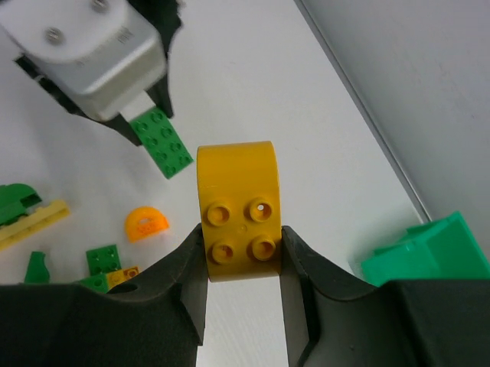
If the camera pans left, does the small green brick at (154,129) leave the frame earlier or later than whatever is at the centre right now?
(A) earlier
(B) later
Answer:
B
If the small green brick at (154,129) and the yellow brick at (237,173) were both pushed rightward across the camera's view, which of the yellow brick at (237,173) or the small green brick at (154,129) would be in the lead?
(A) the small green brick
(B) the yellow brick
Answer:
B
Suppose the small green brick at (154,129) and the yellow brick at (237,173) were aligned directly in front of the lens, one behind the other. Which would hide the other, the small green brick at (154,129) or the yellow brick at (237,173)?
(A) the small green brick
(B) the yellow brick
Answer:
B
